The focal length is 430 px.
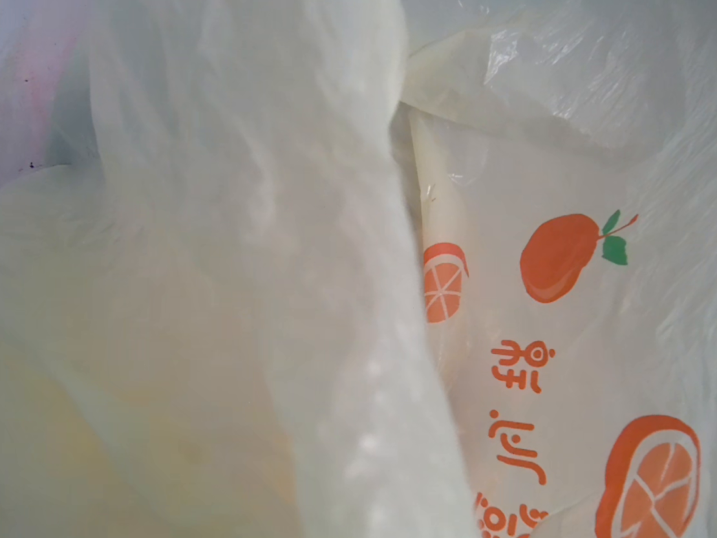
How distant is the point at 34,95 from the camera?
257 millimetres

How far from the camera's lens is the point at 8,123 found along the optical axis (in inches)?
9.74

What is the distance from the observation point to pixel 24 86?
257mm

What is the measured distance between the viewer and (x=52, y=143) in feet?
0.82

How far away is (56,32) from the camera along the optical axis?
274 mm
